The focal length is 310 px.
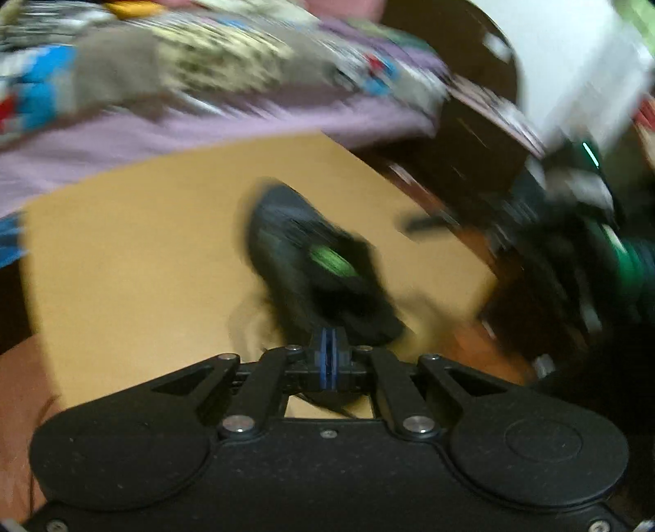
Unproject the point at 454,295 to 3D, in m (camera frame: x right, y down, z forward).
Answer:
(0.191, 0.048, 0.438)

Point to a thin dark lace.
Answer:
[327, 402]

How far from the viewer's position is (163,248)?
317 mm

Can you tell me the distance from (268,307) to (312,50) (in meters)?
0.65

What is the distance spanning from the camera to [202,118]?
20.20 inches

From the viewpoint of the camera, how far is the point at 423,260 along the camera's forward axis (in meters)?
0.47

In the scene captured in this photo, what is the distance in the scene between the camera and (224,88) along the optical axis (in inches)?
20.10

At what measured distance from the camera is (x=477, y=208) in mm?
217

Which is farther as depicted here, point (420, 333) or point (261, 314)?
point (420, 333)

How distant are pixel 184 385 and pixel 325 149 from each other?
24.18 inches

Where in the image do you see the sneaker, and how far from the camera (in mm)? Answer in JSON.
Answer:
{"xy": [315, 266], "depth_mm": 274}

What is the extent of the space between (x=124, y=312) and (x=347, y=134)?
0.81 meters

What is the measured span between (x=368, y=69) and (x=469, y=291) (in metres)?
0.73

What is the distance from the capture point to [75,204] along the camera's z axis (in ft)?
0.99

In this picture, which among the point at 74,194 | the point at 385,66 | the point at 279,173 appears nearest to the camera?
the point at 74,194

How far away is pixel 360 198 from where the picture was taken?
0.53 m

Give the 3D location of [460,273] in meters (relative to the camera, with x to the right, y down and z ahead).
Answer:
(0.220, 0.017, 0.480)

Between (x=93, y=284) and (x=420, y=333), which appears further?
(x=420, y=333)

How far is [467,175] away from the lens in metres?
1.22
